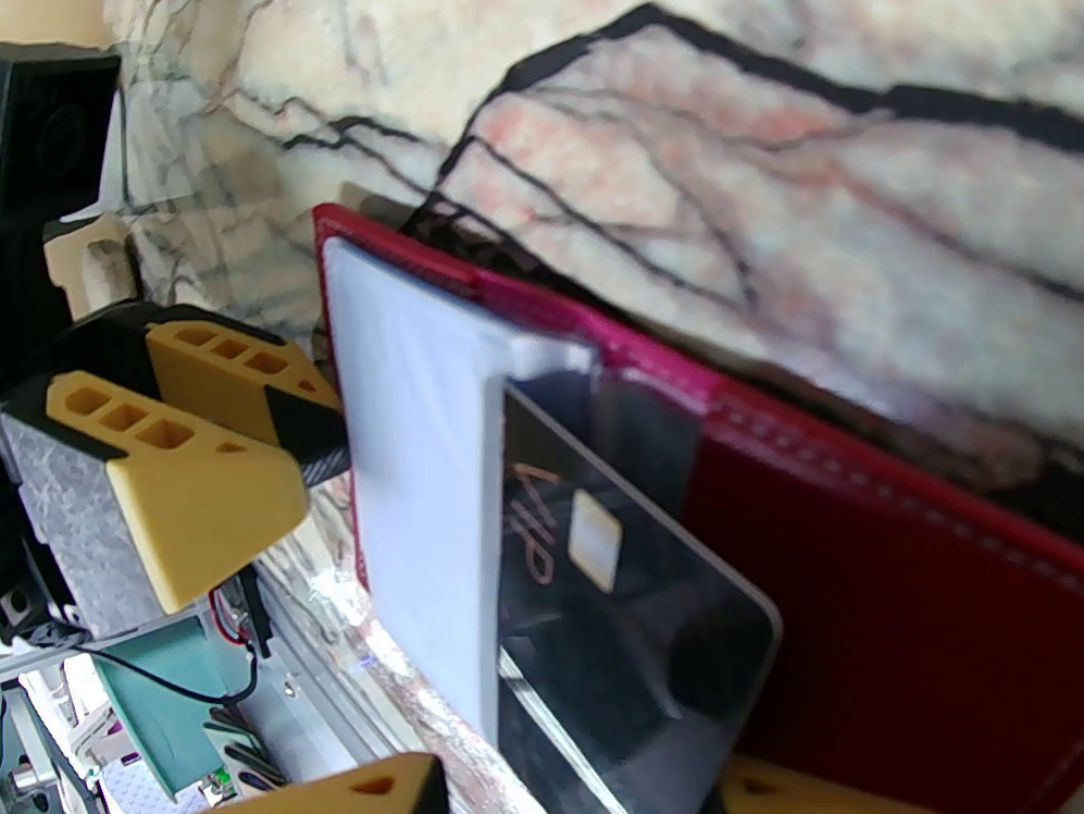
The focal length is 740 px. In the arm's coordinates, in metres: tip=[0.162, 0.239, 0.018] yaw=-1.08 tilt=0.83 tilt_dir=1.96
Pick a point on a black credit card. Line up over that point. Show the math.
Black credit card: at (621, 608)
Where the gripper would land: (603, 720)
Offset right in the image ≈ 0.001 m
Offset up in the image ≈ 0.021 m
Image right, in the arm's axes = (cos(yaw), sin(yaw)) = (cos(-1.08), sin(-1.08)) = (0.471, -0.882)
Image up, in the arm's axes = (-sin(yaw), cos(yaw)) = (0.882, 0.471)
Move = offset right · image right + offset up · image up = 0.001 · (0.471, -0.882) + 0.021 · (0.882, 0.471) = (0.019, 0.009) m
New position = tip + move = (0.162, 0.239) + (0.019, 0.009) = (0.181, 0.248) m
Distance to move = √(0.019² + 0.009²) = 0.021 m
Lined up before moving (within 0.02 m)? 0.021 ≥ 0.02, so no
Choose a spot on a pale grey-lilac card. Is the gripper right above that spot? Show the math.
Pale grey-lilac card: at (412, 455)
Where the gripper would land: (603, 720)
Offset right in the image ≈ -0.054 m
Offset up in the image ≈ 0.018 m
Image right, in the arm's axes = (cos(yaw), sin(yaw)) = (cos(-1.08), sin(-1.08)) = (0.471, -0.882)
Image up, in the arm's axes = (-sin(yaw), cos(yaw)) = (0.882, 0.471)
Move = offset right · image right + offset up · image up = -0.054 · (0.471, -0.882) + 0.018 · (0.882, 0.471) = (-0.010, 0.056) m
New position = tip + move = (0.162, 0.239) + (-0.010, 0.056) = (0.152, 0.295) m
Distance to move = √((-0.010)² + 0.056²) = 0.057 m
Lined up (within 0.02 m)? 0.057 ≥ 0.02, so no
